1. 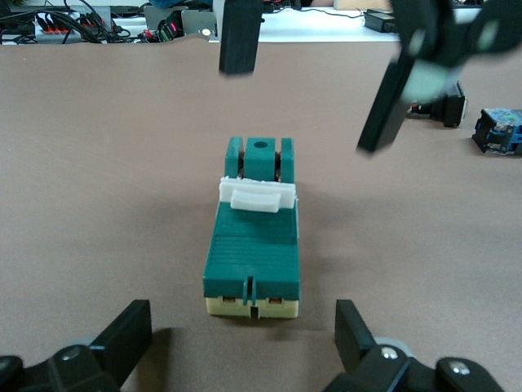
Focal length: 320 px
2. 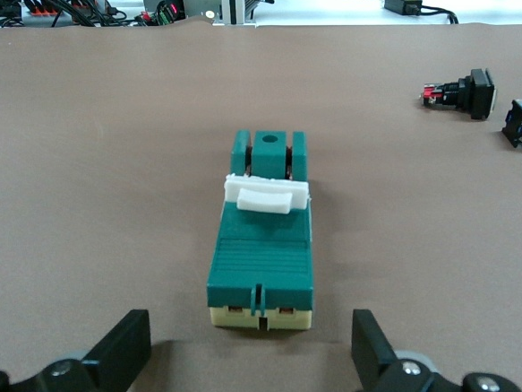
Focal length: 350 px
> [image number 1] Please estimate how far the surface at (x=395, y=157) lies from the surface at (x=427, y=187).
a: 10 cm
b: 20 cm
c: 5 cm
c: 5 cm
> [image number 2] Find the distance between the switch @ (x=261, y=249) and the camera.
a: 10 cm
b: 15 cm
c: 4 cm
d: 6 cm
b: 15 cm
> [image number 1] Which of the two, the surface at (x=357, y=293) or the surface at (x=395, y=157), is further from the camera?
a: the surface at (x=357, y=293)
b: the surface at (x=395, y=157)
b: the surface at (x=395, y=157)
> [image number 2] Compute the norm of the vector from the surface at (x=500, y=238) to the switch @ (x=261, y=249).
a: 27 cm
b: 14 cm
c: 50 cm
b: 14 cm
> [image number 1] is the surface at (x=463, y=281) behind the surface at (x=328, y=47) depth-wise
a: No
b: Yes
a: No
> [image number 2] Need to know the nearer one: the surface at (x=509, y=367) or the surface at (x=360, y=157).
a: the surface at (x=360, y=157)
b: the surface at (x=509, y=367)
b: the surface at (x=509, y=367)
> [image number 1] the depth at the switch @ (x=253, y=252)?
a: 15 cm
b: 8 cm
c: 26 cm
a: 15 cm
